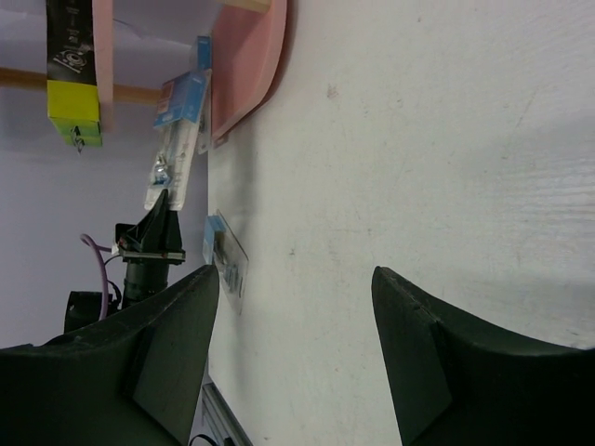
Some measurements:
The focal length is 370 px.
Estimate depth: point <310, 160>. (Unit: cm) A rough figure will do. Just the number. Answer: 37
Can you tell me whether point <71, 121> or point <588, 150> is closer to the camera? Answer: point <588, 150>
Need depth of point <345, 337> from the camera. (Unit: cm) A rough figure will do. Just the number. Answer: 31
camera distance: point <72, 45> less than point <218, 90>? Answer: Yep
